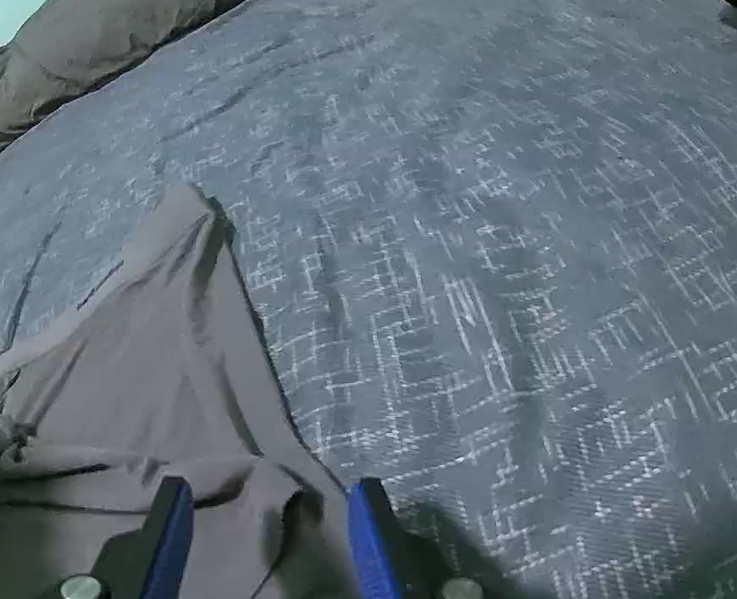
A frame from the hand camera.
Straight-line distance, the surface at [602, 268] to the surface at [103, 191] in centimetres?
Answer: About 35.4 cm.
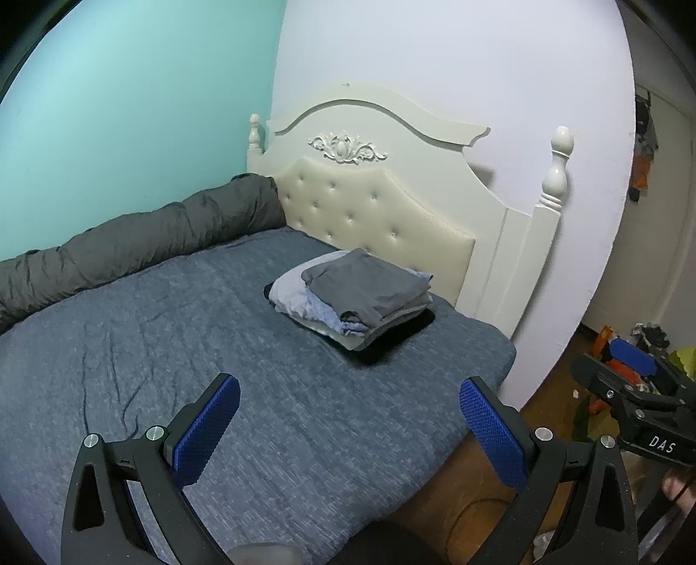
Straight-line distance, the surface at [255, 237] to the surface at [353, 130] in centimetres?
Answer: About 61.5 cm.
